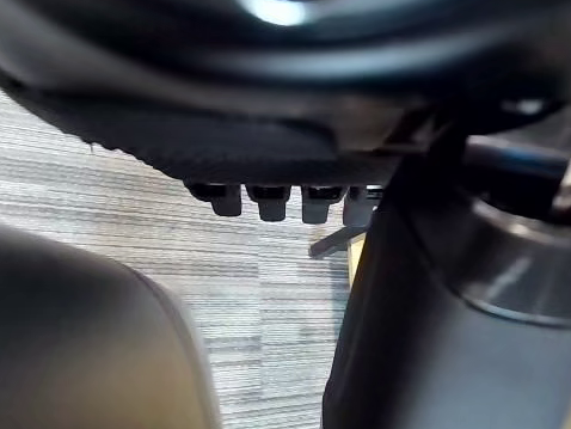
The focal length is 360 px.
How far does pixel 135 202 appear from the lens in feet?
1.820

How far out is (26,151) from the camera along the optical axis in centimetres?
52.2

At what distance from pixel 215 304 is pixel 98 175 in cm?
25.6

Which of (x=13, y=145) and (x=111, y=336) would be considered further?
(x=13, y=145)

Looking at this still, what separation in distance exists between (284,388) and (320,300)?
16.0 cm

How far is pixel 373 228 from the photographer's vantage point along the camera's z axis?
0.158ft

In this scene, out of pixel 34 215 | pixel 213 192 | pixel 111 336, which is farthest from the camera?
pixel 34 215

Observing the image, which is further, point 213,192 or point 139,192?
point 139,192

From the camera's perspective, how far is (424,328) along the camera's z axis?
0.121 feet

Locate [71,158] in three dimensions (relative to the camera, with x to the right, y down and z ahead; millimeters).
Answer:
(-308, -78, 540)

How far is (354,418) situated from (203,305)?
53.0 centimetres

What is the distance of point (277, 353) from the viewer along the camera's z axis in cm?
56.1

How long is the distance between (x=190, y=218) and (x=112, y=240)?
0.379 ft

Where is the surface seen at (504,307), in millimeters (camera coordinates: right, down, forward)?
(22, 9, 34)

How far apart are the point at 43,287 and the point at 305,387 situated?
1.691 ft

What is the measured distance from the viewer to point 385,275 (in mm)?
42

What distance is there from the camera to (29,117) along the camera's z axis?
534mm

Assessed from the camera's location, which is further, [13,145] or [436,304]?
[13,145]

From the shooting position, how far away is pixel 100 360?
0.391ft

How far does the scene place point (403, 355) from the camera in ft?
0.127

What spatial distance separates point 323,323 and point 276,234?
17.6cm

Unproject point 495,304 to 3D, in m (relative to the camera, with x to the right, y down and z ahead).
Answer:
(0.021, 0.009, 0.034)

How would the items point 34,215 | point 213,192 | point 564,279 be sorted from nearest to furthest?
point 564,279
point 213,192
point 34,215
